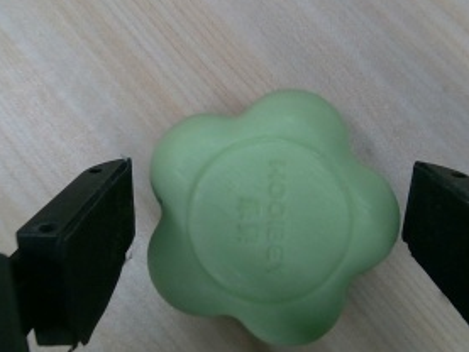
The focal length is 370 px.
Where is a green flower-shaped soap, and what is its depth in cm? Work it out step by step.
Position in the image: (270, 219)
Edges: (161, 212), (398, 221)
Size in the image = sqrt((398 - 161)**2 + (221 - 212)**2) = 237 px
Actual size ~ 5.9 cm
Depth = focal length * actual size / size in the image = 370 * 5.9 / 237 = 9.2 cm
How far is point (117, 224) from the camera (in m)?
0.084
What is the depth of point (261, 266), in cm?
8.7
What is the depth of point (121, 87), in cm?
12.3
